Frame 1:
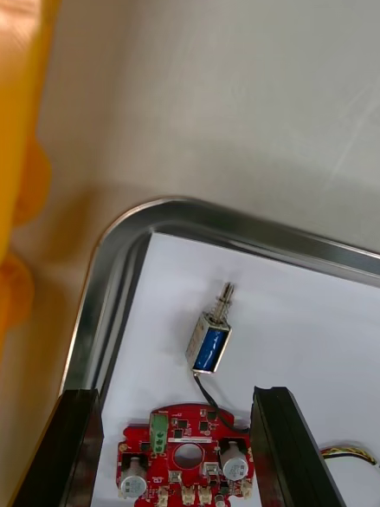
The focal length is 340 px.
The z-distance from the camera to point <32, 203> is 159 mm.
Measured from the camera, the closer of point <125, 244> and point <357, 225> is point <125, 244>.
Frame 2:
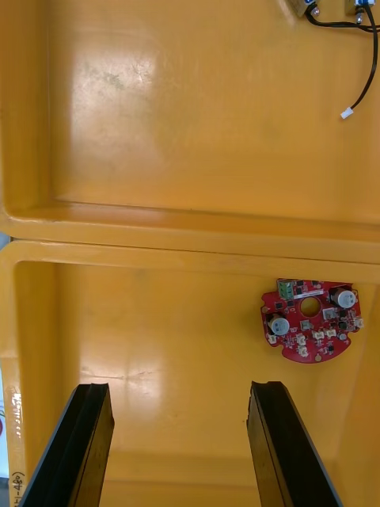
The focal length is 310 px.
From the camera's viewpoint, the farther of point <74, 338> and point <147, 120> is point <74, 338>.
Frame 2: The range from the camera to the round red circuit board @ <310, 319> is 287 mm.
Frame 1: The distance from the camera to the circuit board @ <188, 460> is 228 mm.
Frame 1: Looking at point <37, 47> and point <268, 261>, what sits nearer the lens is point <37, 47>.
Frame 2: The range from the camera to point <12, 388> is 245 mm.
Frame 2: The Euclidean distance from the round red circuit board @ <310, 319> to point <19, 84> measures 307 mm.
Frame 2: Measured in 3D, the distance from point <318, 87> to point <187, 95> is 106 mm.
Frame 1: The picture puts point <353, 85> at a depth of 162 mm.
